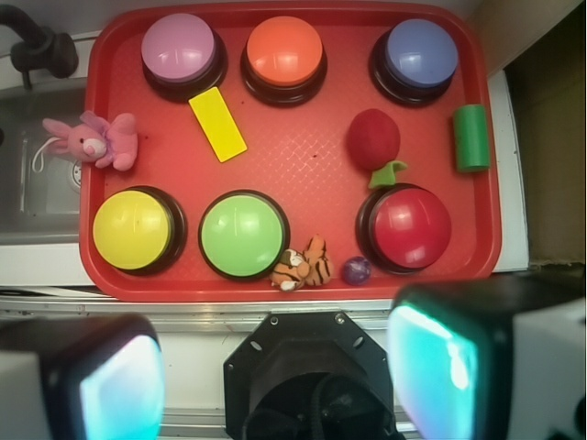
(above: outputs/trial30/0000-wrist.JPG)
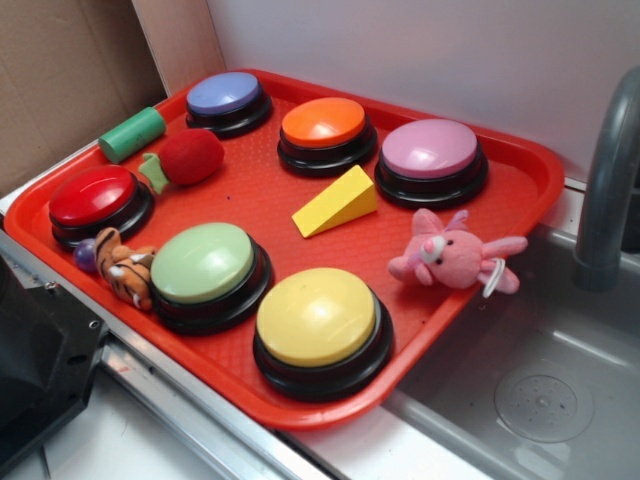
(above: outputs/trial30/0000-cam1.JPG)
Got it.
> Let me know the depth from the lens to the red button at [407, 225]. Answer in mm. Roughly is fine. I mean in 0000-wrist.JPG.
265 mm from the camera.
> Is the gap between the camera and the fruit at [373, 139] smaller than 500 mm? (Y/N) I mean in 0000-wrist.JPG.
Y.
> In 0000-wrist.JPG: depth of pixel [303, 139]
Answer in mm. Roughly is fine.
I'd estimate 304 mm.
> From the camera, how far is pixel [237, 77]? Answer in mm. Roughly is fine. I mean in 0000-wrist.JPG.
About 310 mm from the camera.
